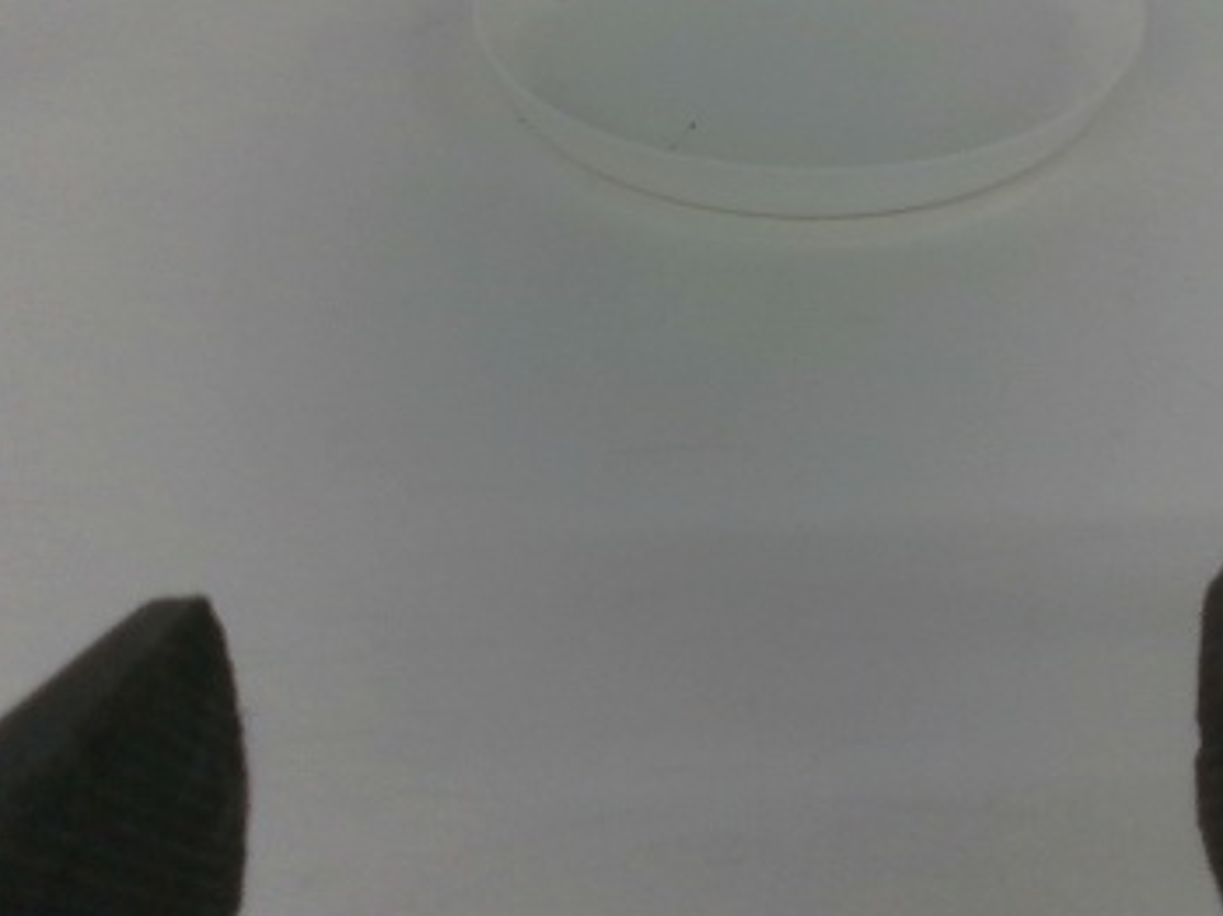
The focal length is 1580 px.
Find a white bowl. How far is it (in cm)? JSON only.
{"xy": [801, 40], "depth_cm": 45.9}
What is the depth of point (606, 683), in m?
0.275
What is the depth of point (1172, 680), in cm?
27.3
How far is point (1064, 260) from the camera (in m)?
0.372
